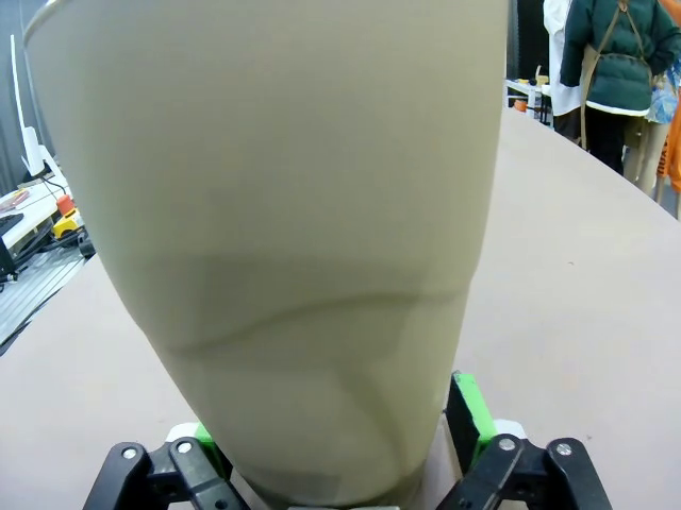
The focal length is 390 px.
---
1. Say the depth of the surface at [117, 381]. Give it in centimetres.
Approximately 18.8 cm.
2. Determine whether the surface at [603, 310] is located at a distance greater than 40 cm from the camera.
No.
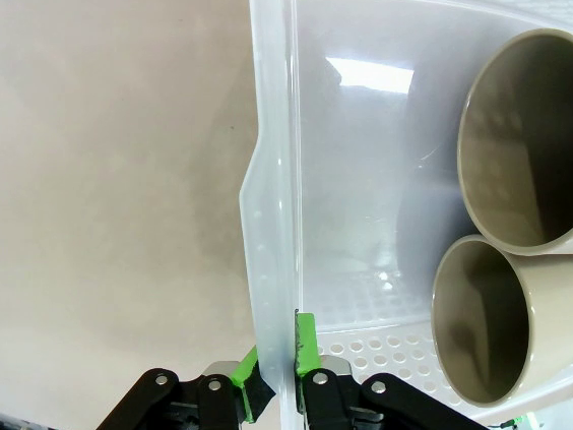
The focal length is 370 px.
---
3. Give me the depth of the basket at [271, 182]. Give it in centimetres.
Approximately 8.9 cm.
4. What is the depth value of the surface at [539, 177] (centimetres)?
Approximately 16.9 cm.
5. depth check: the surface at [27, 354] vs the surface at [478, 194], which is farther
The surface at [27, 354].
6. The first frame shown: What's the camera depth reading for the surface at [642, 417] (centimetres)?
Approximately 13.5 cm.
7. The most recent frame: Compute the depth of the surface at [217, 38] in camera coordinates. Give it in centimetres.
Approximately 14.1 cm.
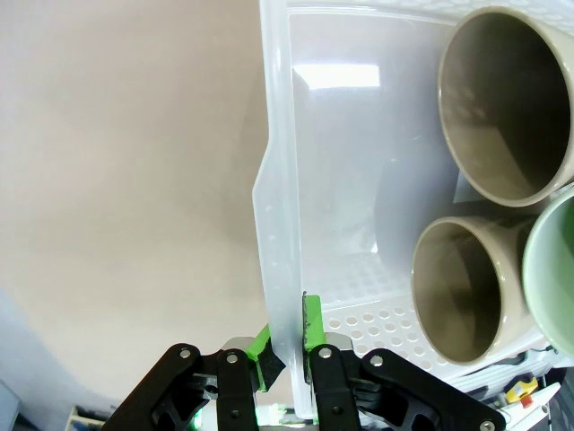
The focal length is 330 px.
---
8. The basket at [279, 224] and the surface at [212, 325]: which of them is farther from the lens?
The surface at [212, 325].
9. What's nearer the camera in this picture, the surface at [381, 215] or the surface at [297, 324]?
The surface at [297, 324].
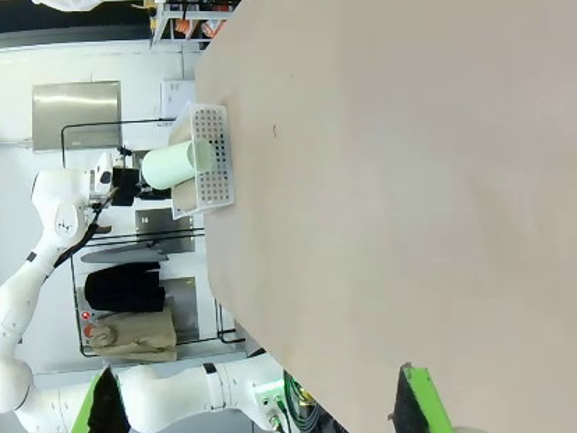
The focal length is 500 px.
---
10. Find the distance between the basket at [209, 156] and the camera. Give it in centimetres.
Approximately 94.9 cm.
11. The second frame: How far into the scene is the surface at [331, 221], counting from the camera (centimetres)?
Approximately 18.7 cm.
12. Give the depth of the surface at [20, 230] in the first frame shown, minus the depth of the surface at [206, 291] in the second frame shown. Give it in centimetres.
47.5 cm.
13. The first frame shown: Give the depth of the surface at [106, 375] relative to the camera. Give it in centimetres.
Approximately 19.3 cm.
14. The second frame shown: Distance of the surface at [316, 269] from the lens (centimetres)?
Approximately 19.8 cm.
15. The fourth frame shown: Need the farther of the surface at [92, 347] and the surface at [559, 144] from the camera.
The surface at [92, 347].
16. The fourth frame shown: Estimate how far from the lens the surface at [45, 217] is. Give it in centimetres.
Approximately 101.9 cm.
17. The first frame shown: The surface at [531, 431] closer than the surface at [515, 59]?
Yes.
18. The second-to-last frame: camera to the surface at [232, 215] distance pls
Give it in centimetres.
Approximately 21.3 cm.
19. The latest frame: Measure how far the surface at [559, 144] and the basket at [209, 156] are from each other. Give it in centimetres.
Approximately 75.8 cm.
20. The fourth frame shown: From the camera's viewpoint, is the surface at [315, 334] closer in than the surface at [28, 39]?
Yes.
